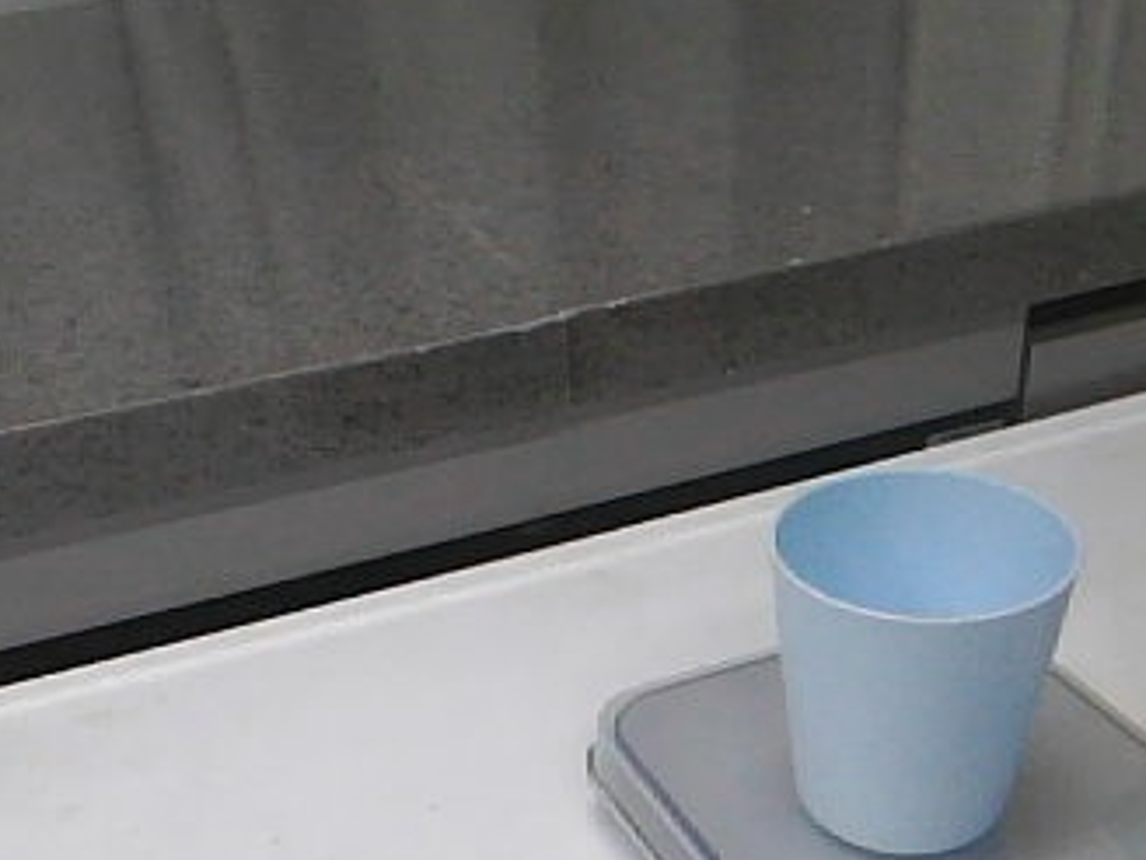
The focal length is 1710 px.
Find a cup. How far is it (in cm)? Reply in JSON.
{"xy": [924, 582], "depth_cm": 46.1}
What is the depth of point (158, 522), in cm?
61.3
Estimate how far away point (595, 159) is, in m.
0.776
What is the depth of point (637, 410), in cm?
67.2
